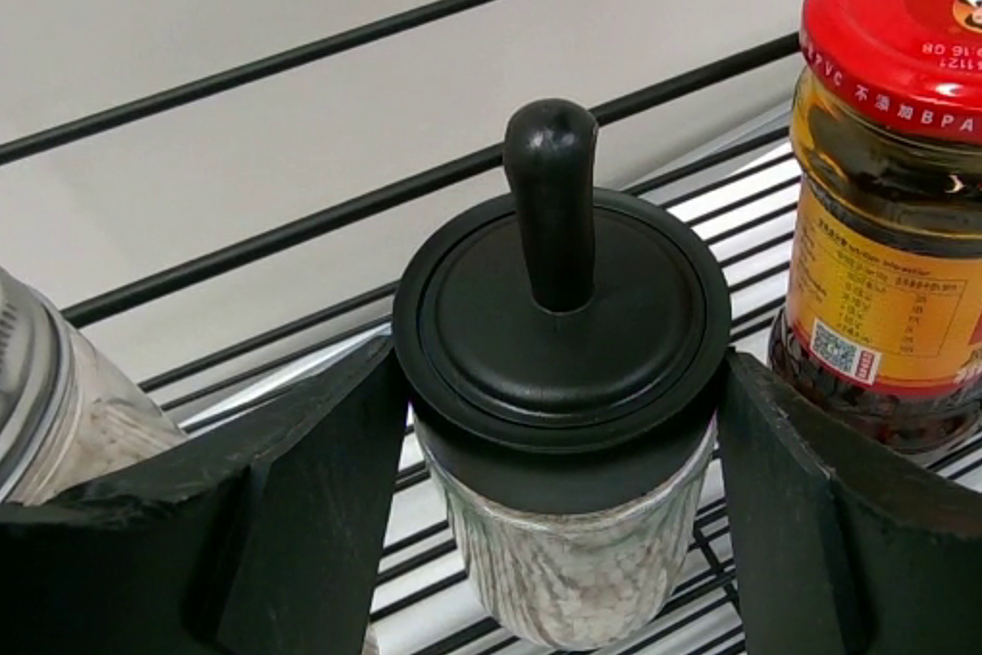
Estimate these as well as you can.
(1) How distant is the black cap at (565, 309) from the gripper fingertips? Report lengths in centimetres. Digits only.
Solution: 2.6
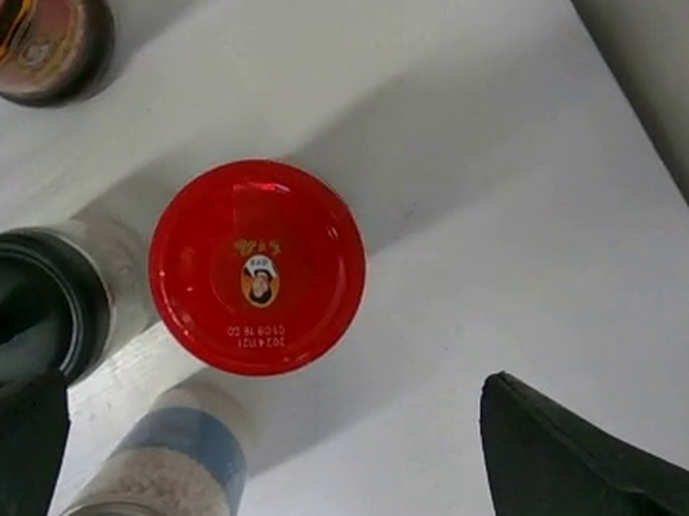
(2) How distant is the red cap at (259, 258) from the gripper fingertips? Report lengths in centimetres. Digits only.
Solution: 8.0
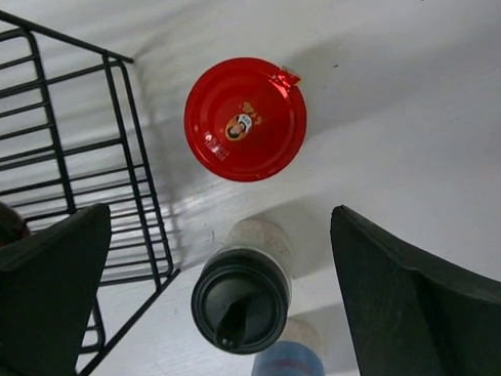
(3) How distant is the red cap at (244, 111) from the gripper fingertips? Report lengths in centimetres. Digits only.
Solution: 7.5
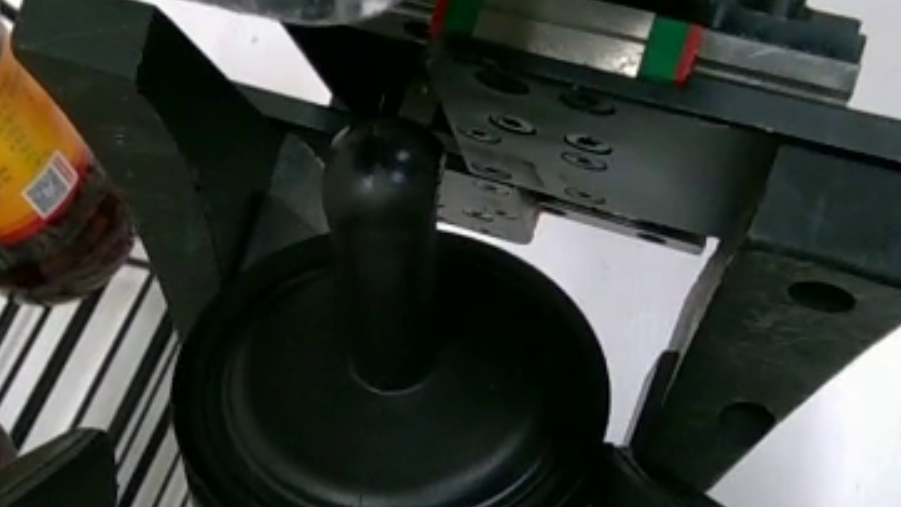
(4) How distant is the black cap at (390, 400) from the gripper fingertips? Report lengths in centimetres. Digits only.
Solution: 2.0
